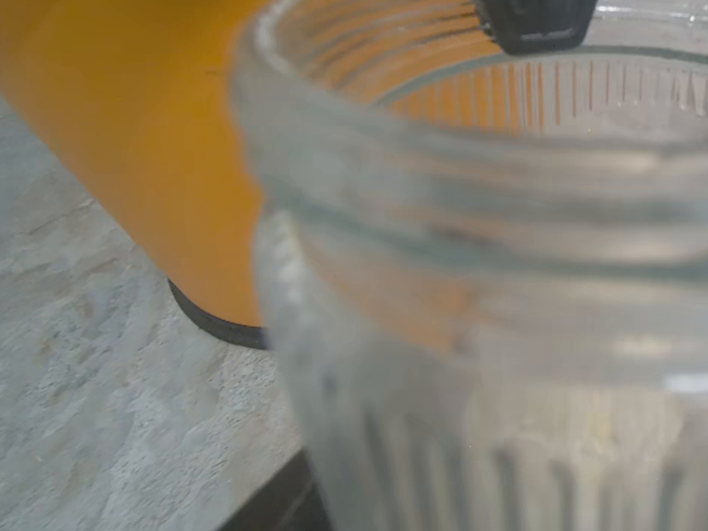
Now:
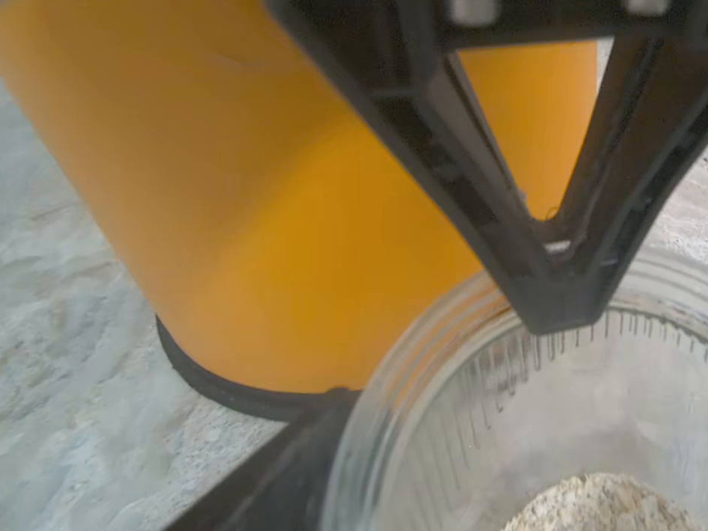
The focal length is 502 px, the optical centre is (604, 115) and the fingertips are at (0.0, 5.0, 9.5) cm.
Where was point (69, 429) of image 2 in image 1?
[125, 387]
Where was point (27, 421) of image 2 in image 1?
[85, 388]
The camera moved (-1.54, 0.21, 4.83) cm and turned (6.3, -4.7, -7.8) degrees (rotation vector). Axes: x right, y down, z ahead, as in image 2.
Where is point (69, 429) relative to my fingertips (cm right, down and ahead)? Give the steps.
Same point in image 1: (125, 387)
Lens distortion: small, but non-square pixels can throw off triangulation
Estimated depth ≈ 19.5 cm
Right of the camera ≈ -20.9 cm
Down from the camera ≈ 11.4 cm
From the fingertips = (right, down, depth) - fingertips = (-20.9, 11.4, 19.5) - (0.0, 5.0, 9.5) = (-20.9, 6.4, 10.0) cm
Would closing now pinch that exact spot? no
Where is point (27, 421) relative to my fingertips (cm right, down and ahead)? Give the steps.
Same point in image 1: (85, 388)
Lens distortion: small, but non-square pixels can throw off triangulation
Estimated depth ≈ 19.7 cm
Right of the camera ≈ -22.8 cm
Down from the camera ≈ 11.2 cm
From the fingertips = (right, down, depth) - fingertips = (-22.8, 11.2, 19.7) - (0.0, 5.0, 9.5) = (-22.8, 6.2, 10.2) cm
Would closing now pinch that exact spot? no
